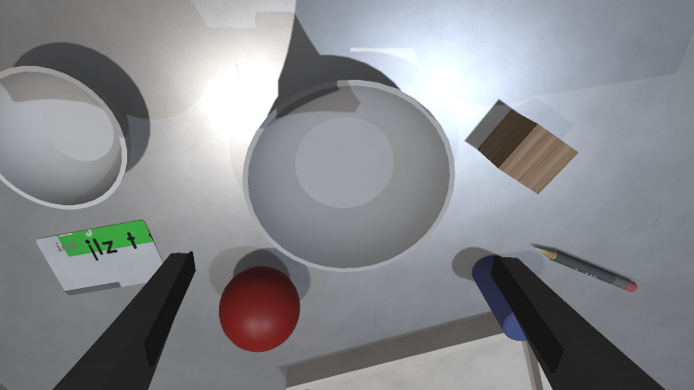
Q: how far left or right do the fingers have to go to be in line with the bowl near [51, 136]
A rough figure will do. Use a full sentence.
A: Seen from the wrist camera, the bowl near [51, 136] is offset from the fingertips by 18cm to the left.
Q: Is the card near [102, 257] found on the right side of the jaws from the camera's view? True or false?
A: false
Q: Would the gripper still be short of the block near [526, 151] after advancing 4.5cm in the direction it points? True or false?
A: true
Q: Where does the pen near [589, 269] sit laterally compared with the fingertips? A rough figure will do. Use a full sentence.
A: To line the gripper up with the pen near [589, 269], it needs to move 19cm to the right.
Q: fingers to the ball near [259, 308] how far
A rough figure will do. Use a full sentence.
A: Measured at the fingertips, my distance to the ball near [259, 308] is 13cm.
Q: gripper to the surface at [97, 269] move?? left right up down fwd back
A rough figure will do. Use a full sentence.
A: Expressed in the hand's own frame, the displacement to the surface at [97, 269] is 18cm to the left, 11cm down and 13cm forward.
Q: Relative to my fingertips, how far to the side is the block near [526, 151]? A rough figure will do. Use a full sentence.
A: Compared with the fingertips, the block near [526, 151] sits off to the side by 11cm to the right.
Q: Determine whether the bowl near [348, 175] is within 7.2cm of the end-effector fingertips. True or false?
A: false
